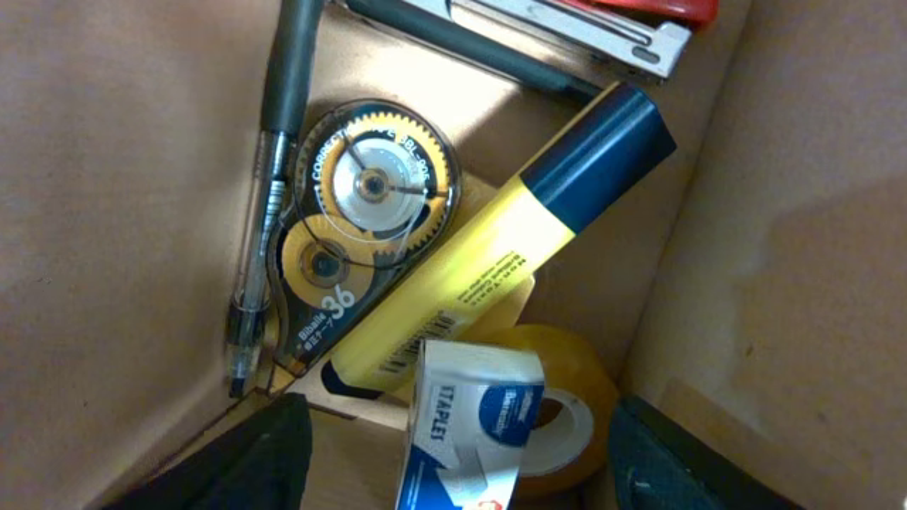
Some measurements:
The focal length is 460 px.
Query: Knock the yellow highlighter near (495, 242) into the pen near (277, 169): which way does the pen near (277, 169) go on camera, left or right?
Result: Left
Query: If a bug swapped left and right in a detector, which object would it wrongly call the right one, the correction tape near (355, 213) or the yellow highlighter near (495, 242)?
Result: The correction tape
